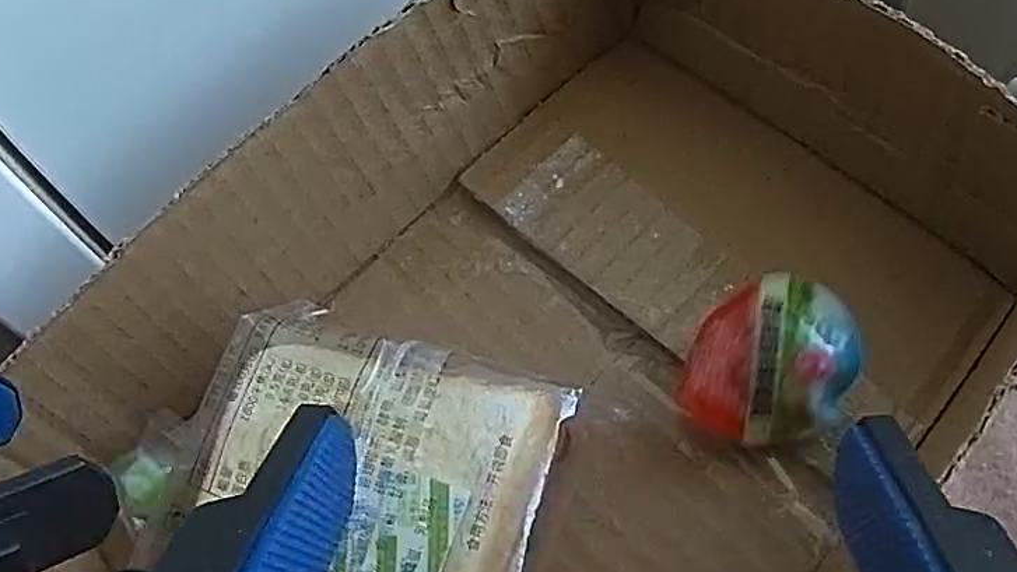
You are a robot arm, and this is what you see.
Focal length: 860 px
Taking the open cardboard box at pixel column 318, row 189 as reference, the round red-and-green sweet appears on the right side in the photo.
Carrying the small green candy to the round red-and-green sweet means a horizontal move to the right in the frame.
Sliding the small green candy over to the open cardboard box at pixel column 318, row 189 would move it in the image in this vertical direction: up.
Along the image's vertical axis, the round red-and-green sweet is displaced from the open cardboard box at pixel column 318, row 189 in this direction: down.
